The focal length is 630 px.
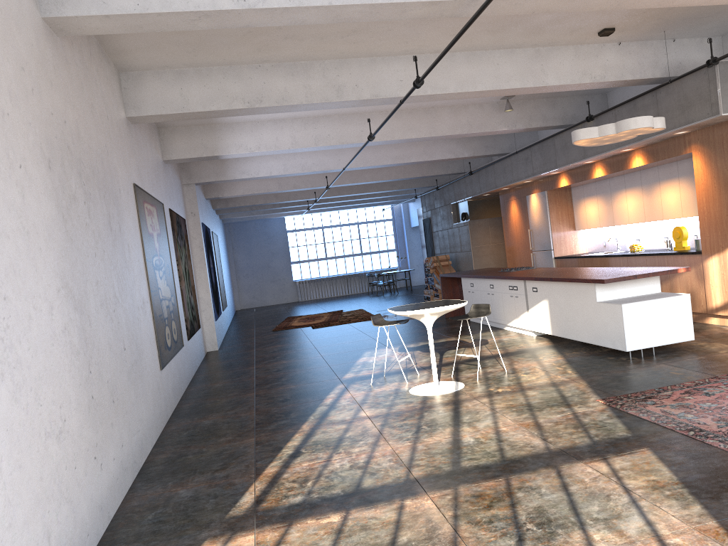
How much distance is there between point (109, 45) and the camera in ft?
20.6

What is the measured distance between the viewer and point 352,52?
7404 mm

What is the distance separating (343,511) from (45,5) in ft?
12.9

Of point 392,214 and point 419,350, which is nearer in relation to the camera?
point 419,350

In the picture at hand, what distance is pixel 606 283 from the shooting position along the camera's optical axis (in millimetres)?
7281

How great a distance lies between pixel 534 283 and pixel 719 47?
410 cm

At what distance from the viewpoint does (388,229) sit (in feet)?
89.2

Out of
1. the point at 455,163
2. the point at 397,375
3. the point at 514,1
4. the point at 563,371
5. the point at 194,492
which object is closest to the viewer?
the point at 194,492

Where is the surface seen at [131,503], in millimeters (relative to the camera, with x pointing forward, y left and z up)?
(4596, 1889, -1584)

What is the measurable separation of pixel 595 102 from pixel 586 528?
977cm

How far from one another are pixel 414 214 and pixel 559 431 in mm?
21415

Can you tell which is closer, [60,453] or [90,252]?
[60,453]

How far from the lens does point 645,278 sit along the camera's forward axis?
25.8ft

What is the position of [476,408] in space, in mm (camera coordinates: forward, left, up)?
(6018, -822, -1163)

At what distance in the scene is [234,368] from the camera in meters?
10.4

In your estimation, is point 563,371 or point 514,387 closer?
point 514,387

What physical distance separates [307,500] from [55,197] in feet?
8.47

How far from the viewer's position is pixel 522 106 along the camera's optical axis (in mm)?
11212

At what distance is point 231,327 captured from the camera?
59.3 feet

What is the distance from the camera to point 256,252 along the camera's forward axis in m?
25.9

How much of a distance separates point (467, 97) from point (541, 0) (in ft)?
10.3

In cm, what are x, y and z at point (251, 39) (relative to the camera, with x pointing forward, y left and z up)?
(658, 146, 259)

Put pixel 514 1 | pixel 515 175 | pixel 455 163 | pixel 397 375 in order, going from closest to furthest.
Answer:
pixel 514 1
pixel 397 375
pixel 515 175
pixel 455 163
